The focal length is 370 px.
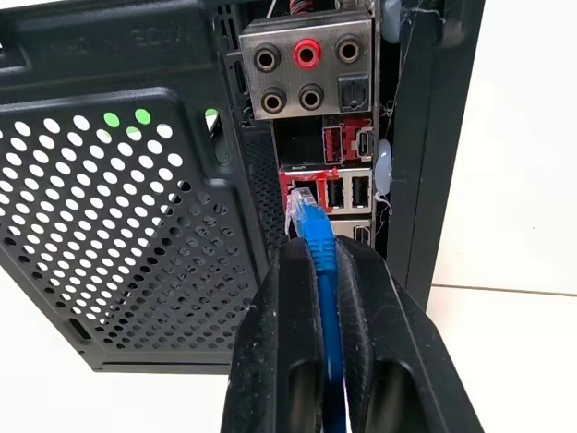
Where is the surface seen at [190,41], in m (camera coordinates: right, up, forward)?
(-0.027, 0.049, 0.100)

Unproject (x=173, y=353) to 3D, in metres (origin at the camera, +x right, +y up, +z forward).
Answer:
(-0.064, -0.076, 0.201)

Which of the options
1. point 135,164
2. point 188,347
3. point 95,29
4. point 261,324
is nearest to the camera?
point 261,324

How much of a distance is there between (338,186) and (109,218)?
8.9cm

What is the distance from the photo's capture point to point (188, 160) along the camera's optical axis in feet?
0.40

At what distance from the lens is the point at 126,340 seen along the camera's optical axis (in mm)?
195

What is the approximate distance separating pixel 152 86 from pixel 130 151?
0.082 feet

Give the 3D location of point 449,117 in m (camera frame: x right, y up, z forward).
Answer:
(0.048, 0.029, 0.109)

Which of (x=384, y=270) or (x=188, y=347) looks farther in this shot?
(x=188, y=347)

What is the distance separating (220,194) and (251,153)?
1.9 cm

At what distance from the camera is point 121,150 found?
0.12 m

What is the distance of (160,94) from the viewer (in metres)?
0.11

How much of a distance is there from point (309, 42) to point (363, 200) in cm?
5.9

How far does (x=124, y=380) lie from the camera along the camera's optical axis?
21.8 centimetres

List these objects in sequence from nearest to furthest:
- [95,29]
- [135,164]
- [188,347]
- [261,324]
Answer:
[261,324] < [95,29] < [135,164] < [188,347]

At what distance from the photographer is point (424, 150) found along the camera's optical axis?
0.381 ft

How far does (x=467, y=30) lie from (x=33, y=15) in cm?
11.5

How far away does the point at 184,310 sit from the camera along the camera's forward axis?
0.579 ft

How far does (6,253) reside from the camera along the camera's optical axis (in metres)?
0.15

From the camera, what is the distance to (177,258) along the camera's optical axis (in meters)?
0.16

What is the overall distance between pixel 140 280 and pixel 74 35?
103 mm

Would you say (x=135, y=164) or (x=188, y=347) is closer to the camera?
(x=135, y=164)

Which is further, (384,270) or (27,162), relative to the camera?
(27,162)
